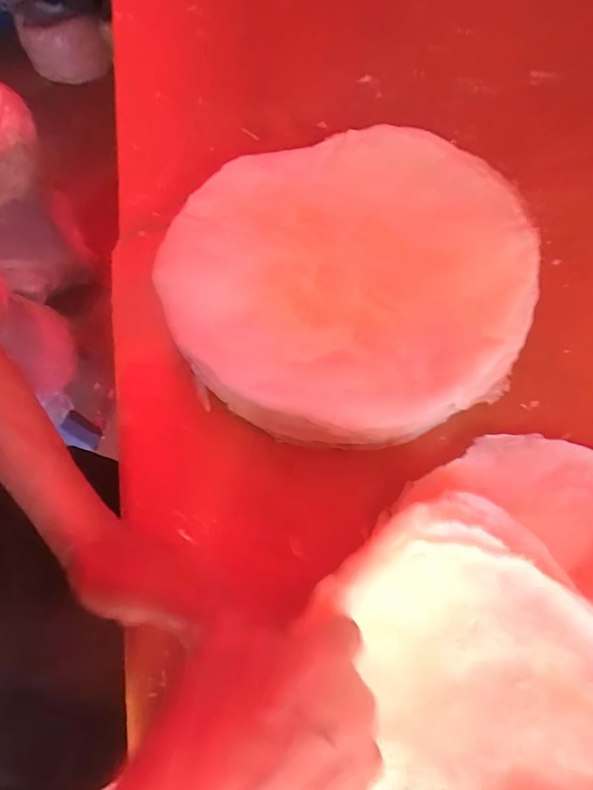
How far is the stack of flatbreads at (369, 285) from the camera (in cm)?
46.6
